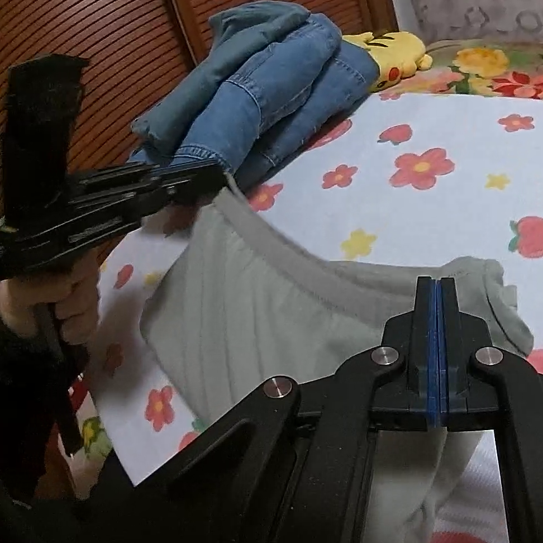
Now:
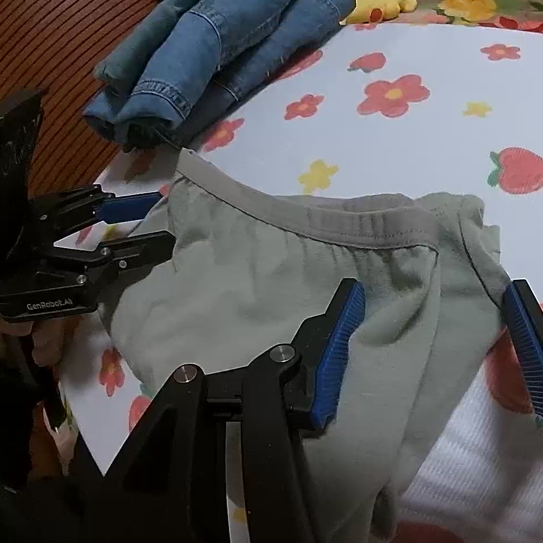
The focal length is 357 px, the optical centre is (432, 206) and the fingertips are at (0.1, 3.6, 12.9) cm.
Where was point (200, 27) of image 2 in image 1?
[240, 97]
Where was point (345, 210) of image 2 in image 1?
[385, 275]
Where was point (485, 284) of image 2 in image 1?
[504, 329]
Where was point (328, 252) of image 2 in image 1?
[370, 311]
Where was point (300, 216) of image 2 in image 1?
[346, 277]
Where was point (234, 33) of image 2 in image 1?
[271, 104]
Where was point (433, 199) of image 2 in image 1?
[460, 262]
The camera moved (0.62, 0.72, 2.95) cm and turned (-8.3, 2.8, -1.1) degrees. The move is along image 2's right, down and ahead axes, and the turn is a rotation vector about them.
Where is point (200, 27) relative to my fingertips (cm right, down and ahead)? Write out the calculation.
Match in image 1: (240, 97)
Lens distortion: too large to triangulate
Depth by eye ≈ 20.2 cm
Right of the camera ≈ -17.6 cm
Down from the camera ≈ -13.6 cm
Offset = (right, down, depth) - fingertips = (-17.6, -13.6, 20.2) - (0.1, 3.6, 12.9) = (-17.7, -17.2, 7.3) cm
If I closed now, would that point be between the fingertips? no
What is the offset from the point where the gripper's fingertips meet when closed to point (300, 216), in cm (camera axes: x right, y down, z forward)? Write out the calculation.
Match in image 1: (346, 277)
Lens distortion: too large to triangulate
Depth by eye ≈ 15.9 cm
Right of the camera ≈ -6.2 cm
Down from the camera ≈ 0.4 cm
Offset = (right, down, depth) - fingertips = (-6.2, 0.4, 15.9) - (0.1, 3.6, 12.9) = (-6.3, -3.2, 3.0) cm
If I closed now, would that point be between the fingertips? no
